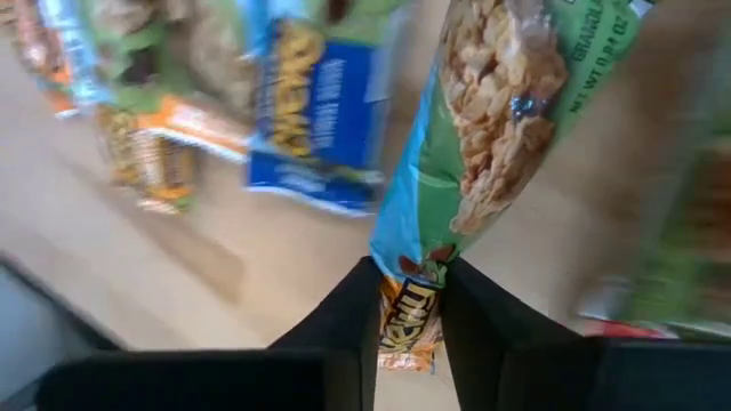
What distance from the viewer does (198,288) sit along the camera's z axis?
7.18 inches

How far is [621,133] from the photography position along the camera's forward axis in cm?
8.7

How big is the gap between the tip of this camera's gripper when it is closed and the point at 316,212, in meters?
0.042

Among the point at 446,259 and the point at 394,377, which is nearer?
the point at 446,259

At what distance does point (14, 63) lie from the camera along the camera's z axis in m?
0.172

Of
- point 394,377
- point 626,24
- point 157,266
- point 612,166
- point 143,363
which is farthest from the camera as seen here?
point 157,266

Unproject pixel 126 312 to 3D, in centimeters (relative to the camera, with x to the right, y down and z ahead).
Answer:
(-14.8, 6.4, 22.4)

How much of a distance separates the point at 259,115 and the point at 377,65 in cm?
3.7

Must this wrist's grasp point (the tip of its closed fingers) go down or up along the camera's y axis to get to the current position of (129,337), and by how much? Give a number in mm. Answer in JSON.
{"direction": "down", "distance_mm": 65}

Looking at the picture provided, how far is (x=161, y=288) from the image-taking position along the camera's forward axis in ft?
0.644

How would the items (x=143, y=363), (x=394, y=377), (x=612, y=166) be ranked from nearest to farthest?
1. (x=143, y=363)
2. (x=612, y=166)
3. (x=394, y=377)

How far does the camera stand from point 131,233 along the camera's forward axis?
0.615ft

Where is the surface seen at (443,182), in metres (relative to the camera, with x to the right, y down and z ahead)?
(0.017, -0.006, 0.088)

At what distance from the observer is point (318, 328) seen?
0.064m

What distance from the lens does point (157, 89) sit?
0.117 meters

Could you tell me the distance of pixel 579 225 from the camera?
9.9 centimetres

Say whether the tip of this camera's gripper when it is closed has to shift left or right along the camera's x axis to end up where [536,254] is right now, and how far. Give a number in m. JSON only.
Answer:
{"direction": "right", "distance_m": 0.038}

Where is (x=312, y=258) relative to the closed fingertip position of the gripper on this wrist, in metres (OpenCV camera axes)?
(-0.033, 0.002, 0.034)

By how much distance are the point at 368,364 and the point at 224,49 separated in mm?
88

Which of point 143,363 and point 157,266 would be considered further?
point 157,266

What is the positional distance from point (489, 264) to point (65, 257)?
25.4cm

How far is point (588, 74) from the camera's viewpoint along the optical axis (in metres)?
0.073

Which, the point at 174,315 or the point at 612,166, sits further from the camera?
the point at 174,315

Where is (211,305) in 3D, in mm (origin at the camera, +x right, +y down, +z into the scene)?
(-78, 49, 184)

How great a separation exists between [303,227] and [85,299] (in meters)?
0.199

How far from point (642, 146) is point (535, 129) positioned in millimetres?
31

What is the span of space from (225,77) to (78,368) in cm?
9.0
